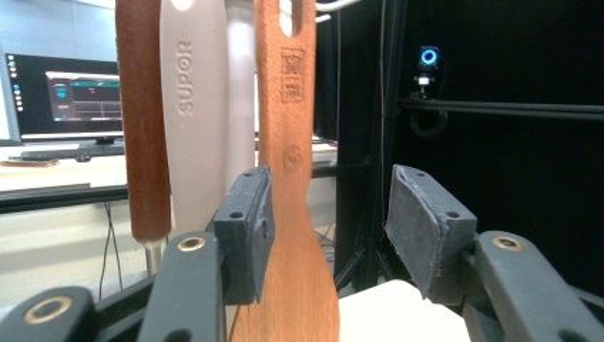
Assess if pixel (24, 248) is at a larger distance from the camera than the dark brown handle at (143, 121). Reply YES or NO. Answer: YES
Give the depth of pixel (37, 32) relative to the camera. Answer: 3.03 m
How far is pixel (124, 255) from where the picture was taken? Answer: 1.26 m
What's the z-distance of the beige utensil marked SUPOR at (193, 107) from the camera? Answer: 0.11 m
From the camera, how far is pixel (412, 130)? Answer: 1.38 m
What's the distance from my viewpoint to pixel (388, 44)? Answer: 1.22 m
